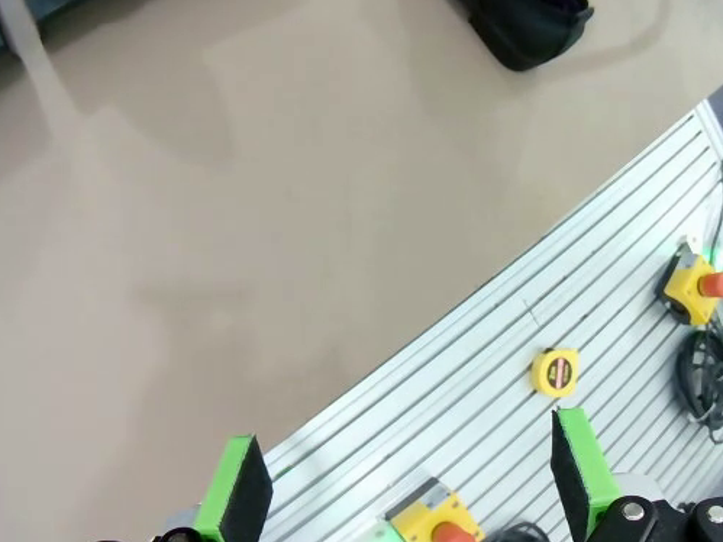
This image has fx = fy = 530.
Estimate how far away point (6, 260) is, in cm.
32.0
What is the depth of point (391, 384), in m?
0.574
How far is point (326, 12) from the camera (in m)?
0.410
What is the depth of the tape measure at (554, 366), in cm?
65.1
